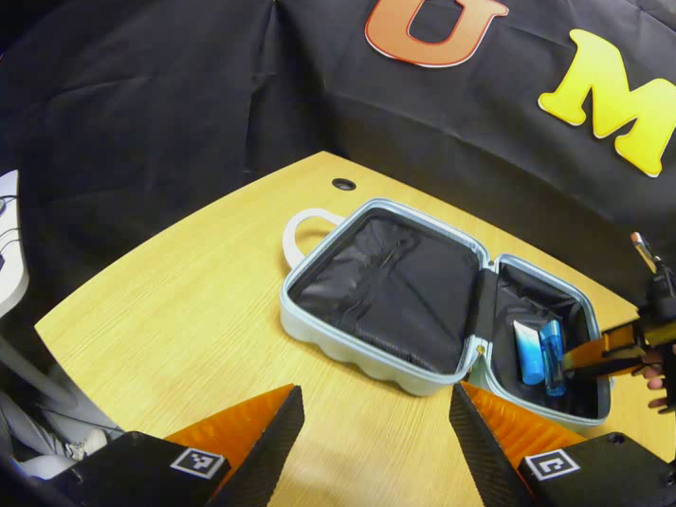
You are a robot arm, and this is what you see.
depth at the pale blue suitcase at (349,352): 0.266 m
the white-and-blue tube at (527,352)/pixel (252,99) closer to camera: the white-and-blue tube at (527,352)
the wooden table at (188,318) depth: 0.295 m
distance from camera to pixel (408,68): 0.526 m
further back: pixel (316,385) or pixel (179,228): pixel (179,228)
pixel (137,297) depth value: 0.294 m
estimated depth of pixel (636,295): 0.535 m
